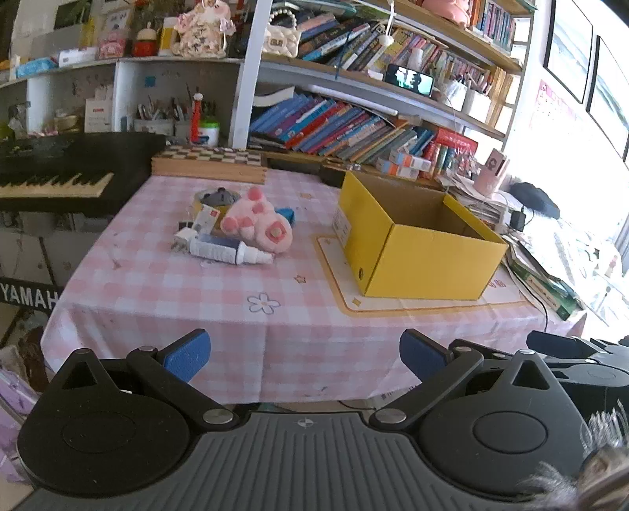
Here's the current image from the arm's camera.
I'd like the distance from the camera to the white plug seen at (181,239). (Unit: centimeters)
The camera is separated from the white plug seen at (181,239) by 39.3 centimeters.
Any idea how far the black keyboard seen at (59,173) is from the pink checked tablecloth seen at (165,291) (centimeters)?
The straight-line distance between the black keyboard seen at (59,173) and the pink checked tablecloth seen at (165,291) is 53.3 centimeters.
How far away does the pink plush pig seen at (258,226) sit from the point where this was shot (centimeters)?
In camera coordinates, the pink plush pig seen at (258,226) has a depth of 40.9 centimeters.
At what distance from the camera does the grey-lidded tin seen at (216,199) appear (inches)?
The grey-lidded tin seen at (216,199) is at a depth of 18.5 inches.
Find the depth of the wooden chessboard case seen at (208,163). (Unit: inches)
The wooden chessboard case seen at (208,163) has a depth from the camera of 25.1 inches.
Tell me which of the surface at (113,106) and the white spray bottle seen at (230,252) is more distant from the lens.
Between the surface at (113,106) and the white spray bottle seen at (230,252), the greater distance from the camera belongs to the surface at (113,106).
